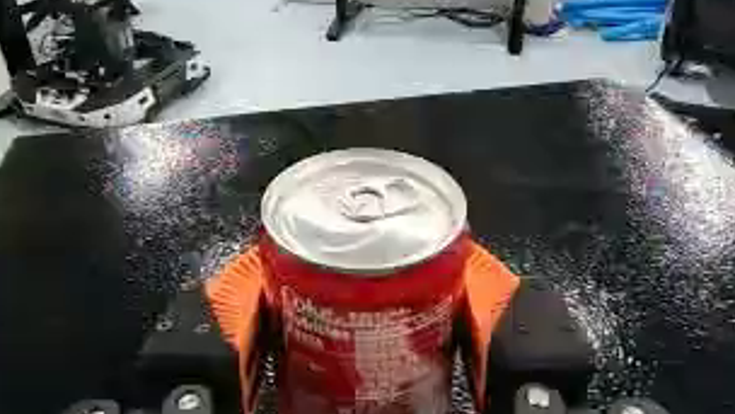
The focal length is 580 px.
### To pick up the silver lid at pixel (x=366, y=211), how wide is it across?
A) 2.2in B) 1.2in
A

